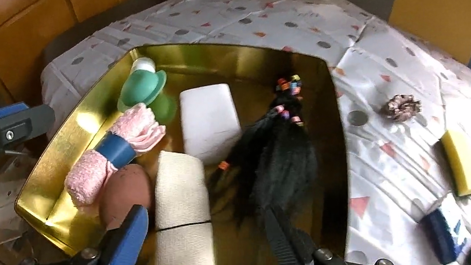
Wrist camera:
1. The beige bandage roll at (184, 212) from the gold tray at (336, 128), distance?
approximately 149 mm
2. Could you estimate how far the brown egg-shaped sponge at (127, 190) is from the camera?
approximately 166 mm
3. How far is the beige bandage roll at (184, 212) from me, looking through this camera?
approximately 162 mm
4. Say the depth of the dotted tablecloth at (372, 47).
approximately 351 mm
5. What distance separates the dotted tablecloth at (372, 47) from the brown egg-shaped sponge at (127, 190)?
approximately 525 mm
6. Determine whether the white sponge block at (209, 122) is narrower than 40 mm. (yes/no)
no
